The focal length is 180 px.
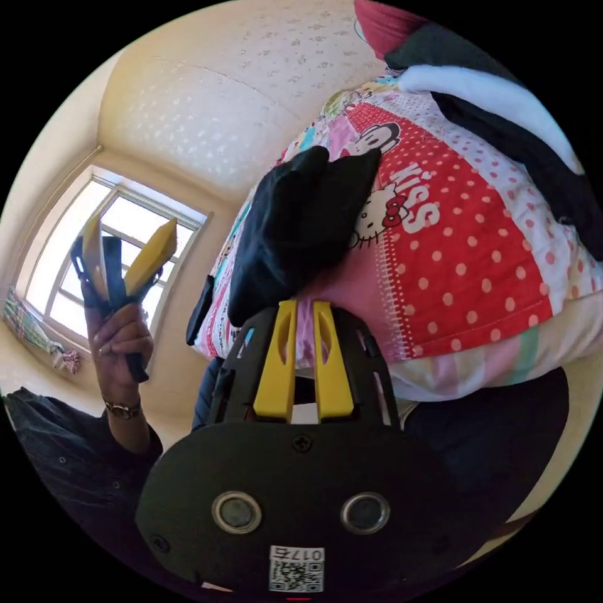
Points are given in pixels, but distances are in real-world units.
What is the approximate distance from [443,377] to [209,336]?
2.227ft

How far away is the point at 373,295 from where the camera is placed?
0.491ft

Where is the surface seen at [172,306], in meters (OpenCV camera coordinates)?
(-1.324, -0.013, 1.527)

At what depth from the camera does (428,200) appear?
124mm

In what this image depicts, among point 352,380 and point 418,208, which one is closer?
point 352,380

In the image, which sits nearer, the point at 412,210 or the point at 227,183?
the point at 412,210

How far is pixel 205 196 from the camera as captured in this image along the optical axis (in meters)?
1.808

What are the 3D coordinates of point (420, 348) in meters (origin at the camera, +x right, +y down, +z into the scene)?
(0.096, 0.033, 0.122)

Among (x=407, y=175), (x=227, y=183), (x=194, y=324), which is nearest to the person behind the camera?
(x=407, y=175)

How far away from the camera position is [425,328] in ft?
0.385

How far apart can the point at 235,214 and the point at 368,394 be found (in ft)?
8.251

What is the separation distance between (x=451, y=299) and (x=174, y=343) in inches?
78.50

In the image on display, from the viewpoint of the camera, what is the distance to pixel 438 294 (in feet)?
0.360

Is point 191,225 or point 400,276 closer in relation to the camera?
point 400,276

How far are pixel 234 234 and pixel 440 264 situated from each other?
48.35 inches

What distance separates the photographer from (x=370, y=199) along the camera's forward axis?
0.189 metres

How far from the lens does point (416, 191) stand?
13.7 cm

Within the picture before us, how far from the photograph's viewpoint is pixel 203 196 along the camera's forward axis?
1.795 meters

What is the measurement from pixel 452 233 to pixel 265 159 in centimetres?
201.6

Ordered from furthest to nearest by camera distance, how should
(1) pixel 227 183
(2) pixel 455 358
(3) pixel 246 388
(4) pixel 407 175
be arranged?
(1) pixel 227 183 → (4) pixel 407 175 → (2) pixel 455 358 → (3) pixel 246 388

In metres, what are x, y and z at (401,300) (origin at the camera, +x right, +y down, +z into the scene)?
(0.081, -0.006, 0.131)

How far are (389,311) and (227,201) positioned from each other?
2531mm

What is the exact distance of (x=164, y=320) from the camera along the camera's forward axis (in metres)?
1.458
